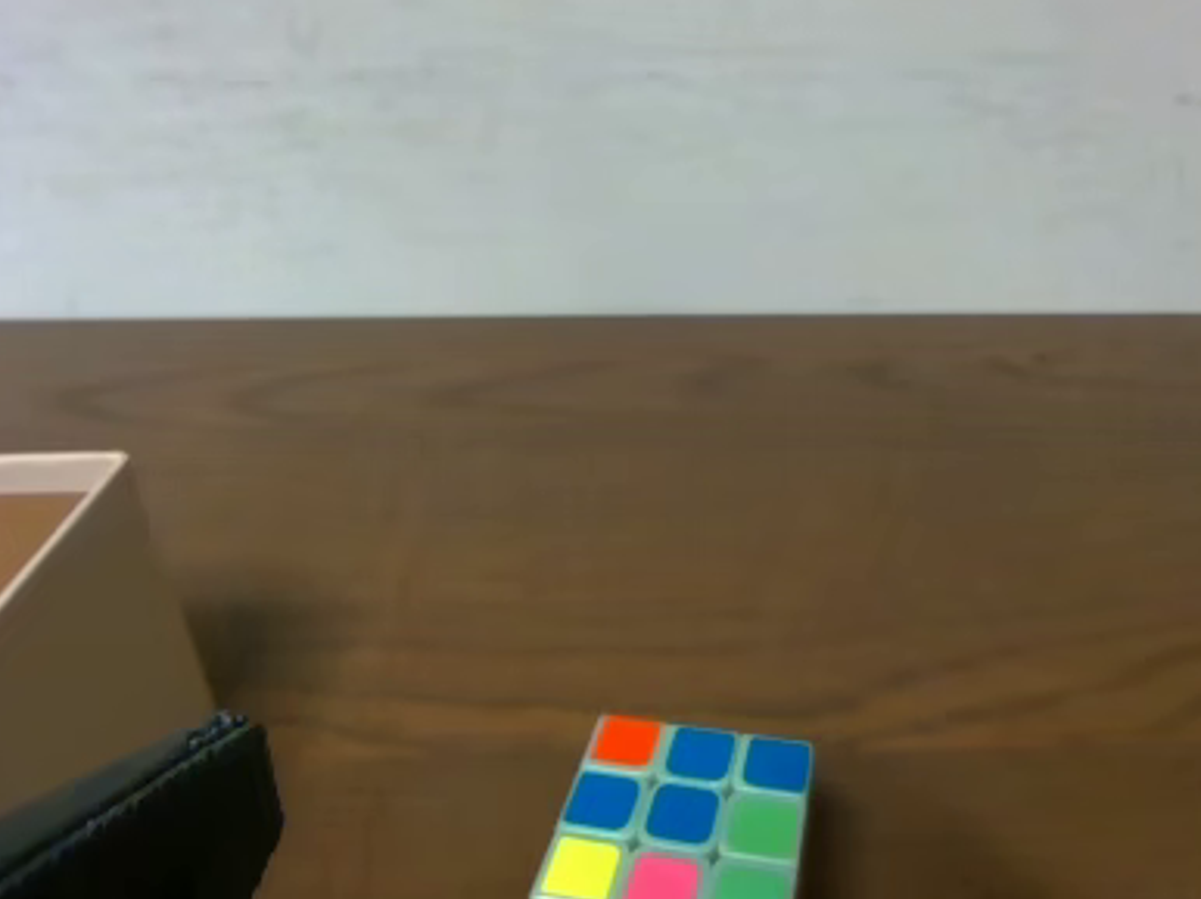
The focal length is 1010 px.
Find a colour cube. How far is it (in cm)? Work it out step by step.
Location: (673, 857)
Edges: (547, 854), (798, 881)
Span in pixels = √((798 - 547)² + (881 - 854)²) = 252 px
True span ≈ 5.5 cm
Distance from the camera = focal length · true span / span in pixels = 1010 · 5.5 / 252 = 22.0 cm
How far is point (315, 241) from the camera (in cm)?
58.1
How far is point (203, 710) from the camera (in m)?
0.320
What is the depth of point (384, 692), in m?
0.342
